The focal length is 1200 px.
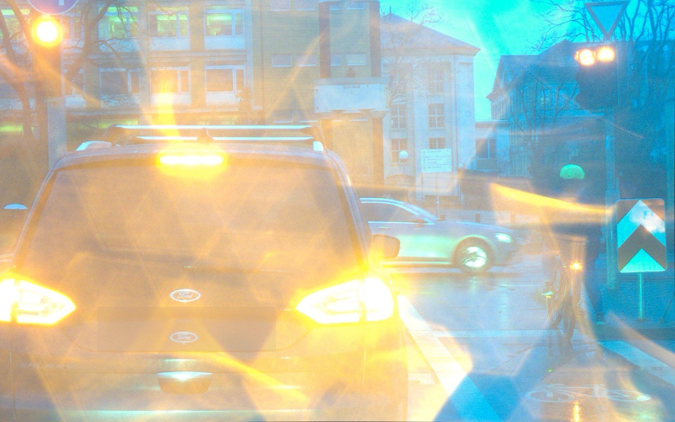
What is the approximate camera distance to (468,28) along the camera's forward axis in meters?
15.7

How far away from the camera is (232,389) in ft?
15.4

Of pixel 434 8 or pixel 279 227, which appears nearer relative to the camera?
pixel 279 227

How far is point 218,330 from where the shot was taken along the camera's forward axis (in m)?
4.75

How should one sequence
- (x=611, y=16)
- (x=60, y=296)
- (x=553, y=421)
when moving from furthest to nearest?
(x=611, y=16), (x=553, y=421), (x=60, y=296)

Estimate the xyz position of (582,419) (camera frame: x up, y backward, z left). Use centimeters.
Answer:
(-207, -1181, -242)

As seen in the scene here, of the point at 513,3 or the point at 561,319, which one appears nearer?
the point at 561,319

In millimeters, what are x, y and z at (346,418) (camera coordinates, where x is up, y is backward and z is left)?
(-822, -4719, -45)

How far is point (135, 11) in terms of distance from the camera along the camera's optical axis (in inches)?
501

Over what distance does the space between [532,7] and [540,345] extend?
5.09m

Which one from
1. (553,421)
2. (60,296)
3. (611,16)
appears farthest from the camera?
(611,16)

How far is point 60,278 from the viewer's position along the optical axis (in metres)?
4.70

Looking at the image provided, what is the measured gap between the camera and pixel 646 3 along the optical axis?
1533 cm

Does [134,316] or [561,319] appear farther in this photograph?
[561,319]

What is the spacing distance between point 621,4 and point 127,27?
646 centimetres

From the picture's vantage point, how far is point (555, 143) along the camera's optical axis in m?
12.5

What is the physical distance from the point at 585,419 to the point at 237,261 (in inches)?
314

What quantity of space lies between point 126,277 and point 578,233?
8415mm

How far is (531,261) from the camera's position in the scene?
1260 cm

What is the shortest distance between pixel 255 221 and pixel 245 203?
86mm

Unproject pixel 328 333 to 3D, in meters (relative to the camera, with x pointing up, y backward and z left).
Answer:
(-0.50, -4.79, 0.03)

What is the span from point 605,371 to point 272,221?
27.1 feet

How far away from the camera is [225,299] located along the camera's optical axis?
4749mm
